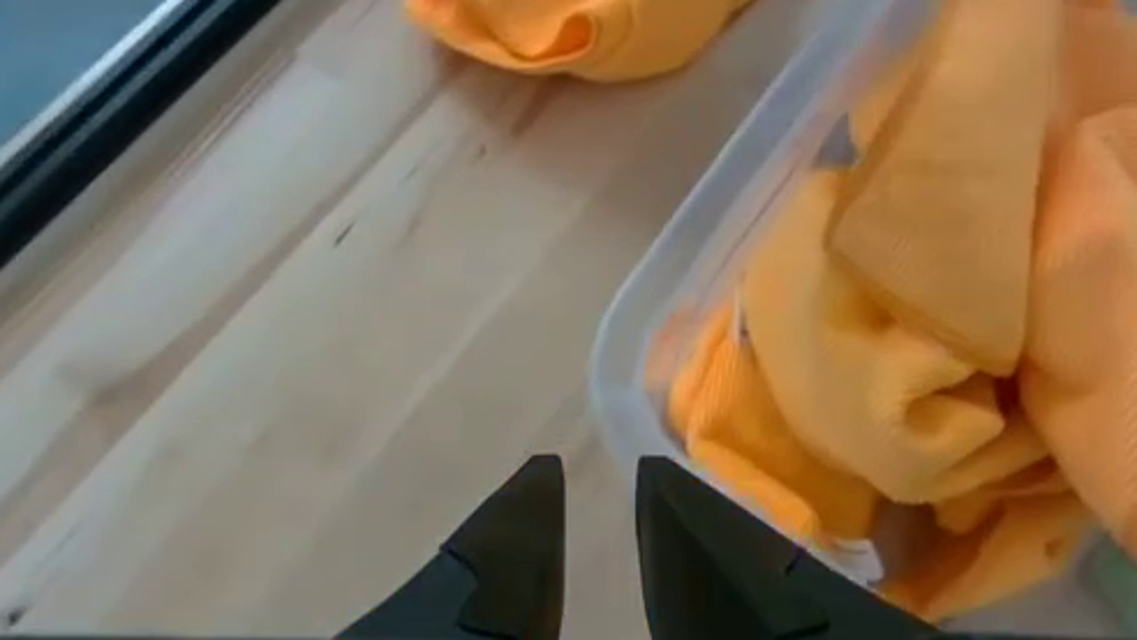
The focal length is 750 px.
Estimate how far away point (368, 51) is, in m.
0.358
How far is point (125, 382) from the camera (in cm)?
31.0
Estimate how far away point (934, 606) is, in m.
0.257
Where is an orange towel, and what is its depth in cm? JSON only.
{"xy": [592, 10], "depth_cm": 30.1}
